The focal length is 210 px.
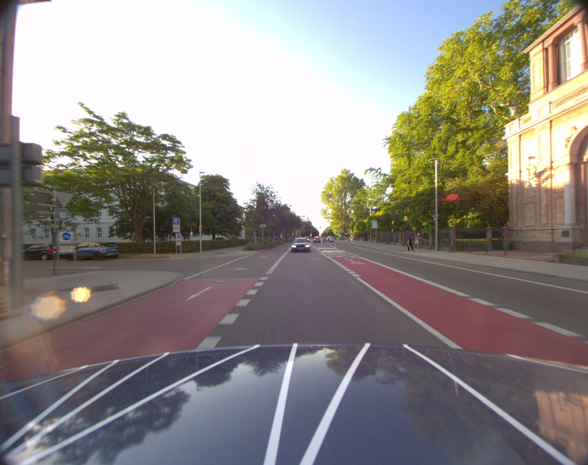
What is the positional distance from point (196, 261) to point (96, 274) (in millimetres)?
5858

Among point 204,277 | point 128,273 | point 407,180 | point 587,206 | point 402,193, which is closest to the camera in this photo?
point 204,277

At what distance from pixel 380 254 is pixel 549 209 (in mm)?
11714

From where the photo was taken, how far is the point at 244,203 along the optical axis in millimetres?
32922

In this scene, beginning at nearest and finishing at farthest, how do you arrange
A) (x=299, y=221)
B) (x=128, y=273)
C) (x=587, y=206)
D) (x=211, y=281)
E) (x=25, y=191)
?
(x=25, y=191)
(x=211, y=281)
(x=128, y=273)
(x=587, y=206)
(x=299, y=221)

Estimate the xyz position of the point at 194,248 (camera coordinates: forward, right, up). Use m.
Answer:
(22.32, -10.31, -1.69)

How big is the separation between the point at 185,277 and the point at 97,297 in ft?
10.8

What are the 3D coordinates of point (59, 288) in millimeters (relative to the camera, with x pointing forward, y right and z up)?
(7802, -8525, -2041)

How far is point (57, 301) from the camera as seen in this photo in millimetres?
6244

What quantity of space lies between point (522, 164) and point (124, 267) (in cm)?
3042

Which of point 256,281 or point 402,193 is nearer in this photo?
point 256,281

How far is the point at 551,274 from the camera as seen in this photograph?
27.8ft

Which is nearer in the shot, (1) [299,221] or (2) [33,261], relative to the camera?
(2) [33,261]

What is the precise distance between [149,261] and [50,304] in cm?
1293

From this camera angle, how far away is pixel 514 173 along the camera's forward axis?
17421 millimetres

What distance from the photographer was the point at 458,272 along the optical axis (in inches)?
383

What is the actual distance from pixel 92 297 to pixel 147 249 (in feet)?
60.2

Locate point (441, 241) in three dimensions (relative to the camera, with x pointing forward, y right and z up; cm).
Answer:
(2293, 1588, -99)

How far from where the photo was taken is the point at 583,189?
13.3 meters

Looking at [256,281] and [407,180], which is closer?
[256,281]

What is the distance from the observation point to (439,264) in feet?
41.8

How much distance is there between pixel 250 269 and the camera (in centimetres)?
1134

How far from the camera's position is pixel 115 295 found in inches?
264
